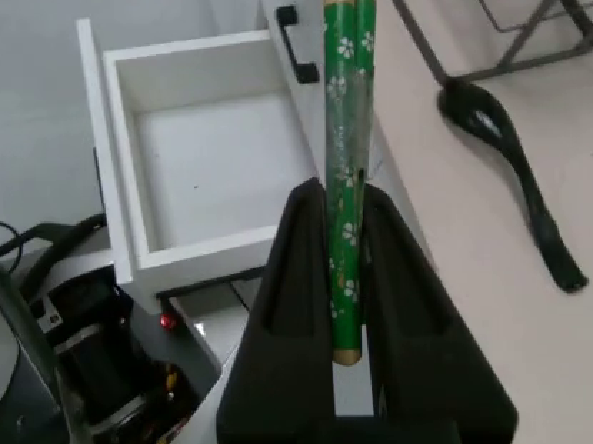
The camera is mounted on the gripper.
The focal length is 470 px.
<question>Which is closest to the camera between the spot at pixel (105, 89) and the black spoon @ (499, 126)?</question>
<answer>The black spoon @ (499, 126)</answer>
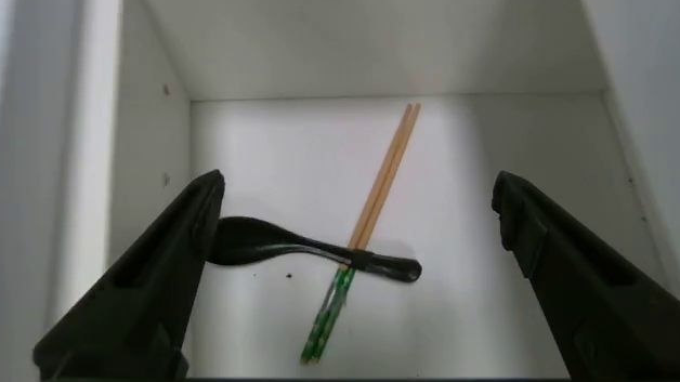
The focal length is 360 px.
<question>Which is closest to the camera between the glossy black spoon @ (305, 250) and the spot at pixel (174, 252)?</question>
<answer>The spot at pixel (174, 252)</answer>
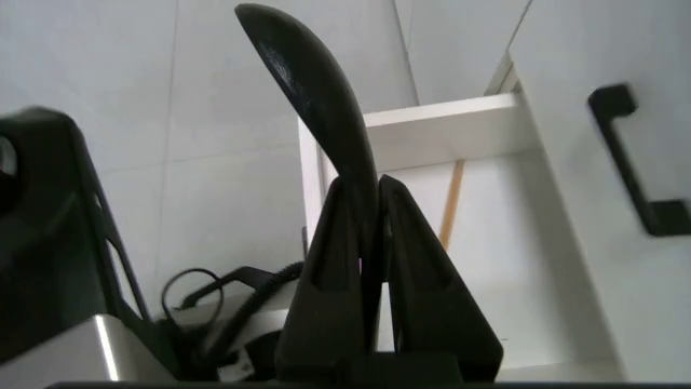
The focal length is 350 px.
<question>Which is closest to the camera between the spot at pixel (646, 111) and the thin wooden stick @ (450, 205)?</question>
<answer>The spot at pixel (646, 111)</answer>
